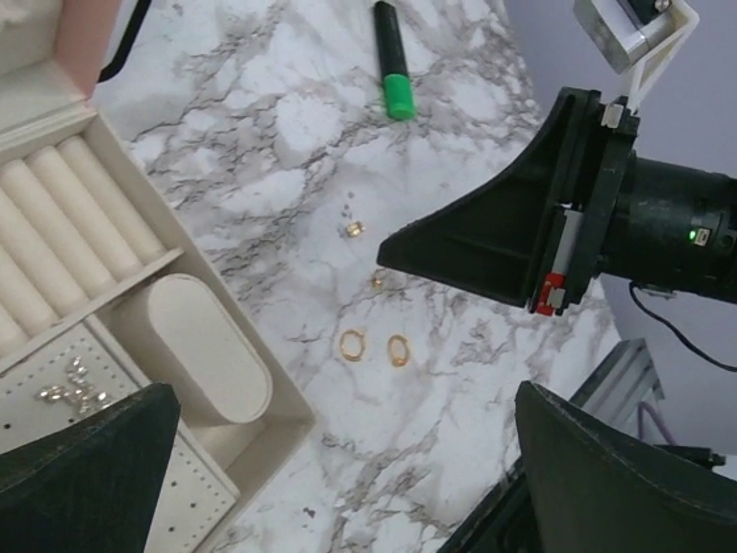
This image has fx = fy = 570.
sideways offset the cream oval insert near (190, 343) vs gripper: left 6.7 centimetres
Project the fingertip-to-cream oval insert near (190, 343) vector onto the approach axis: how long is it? 6.3 centimetres
